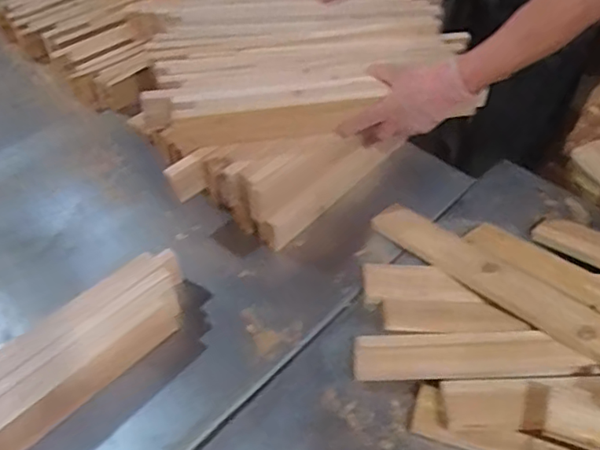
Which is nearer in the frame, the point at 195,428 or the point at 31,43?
the point at 195,428

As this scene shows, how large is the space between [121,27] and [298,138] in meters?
0.560

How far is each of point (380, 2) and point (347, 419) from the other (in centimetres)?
75.7

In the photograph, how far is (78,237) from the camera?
2.929 feet

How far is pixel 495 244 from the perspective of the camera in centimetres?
85.1

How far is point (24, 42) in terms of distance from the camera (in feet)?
3.818

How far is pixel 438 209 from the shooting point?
0.929 metres

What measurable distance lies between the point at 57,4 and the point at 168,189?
2.009 feet

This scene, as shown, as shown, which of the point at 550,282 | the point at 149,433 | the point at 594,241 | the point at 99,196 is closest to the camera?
the point at 149,433

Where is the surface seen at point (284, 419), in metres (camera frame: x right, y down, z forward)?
(-0.019, 0.239, 0.677)

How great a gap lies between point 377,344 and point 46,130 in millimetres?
755

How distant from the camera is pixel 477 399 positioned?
65.3cm

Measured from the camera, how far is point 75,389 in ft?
2.166

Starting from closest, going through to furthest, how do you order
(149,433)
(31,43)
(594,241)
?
(149,433)
(594,241)
(31,43)

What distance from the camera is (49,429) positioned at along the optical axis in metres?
0.667

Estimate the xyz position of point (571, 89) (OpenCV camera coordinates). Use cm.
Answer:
(61.5, -30.8, 120.7)

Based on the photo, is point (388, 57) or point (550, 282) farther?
point (388, 57)

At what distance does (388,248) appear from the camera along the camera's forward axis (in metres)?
0.854

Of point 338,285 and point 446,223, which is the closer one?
point 338,285

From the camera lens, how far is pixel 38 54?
46.48 inches

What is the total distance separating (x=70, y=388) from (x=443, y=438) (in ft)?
1.453

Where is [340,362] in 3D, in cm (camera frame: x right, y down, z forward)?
(5.5, 18.2, 72.5)

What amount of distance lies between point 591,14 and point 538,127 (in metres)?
0.563
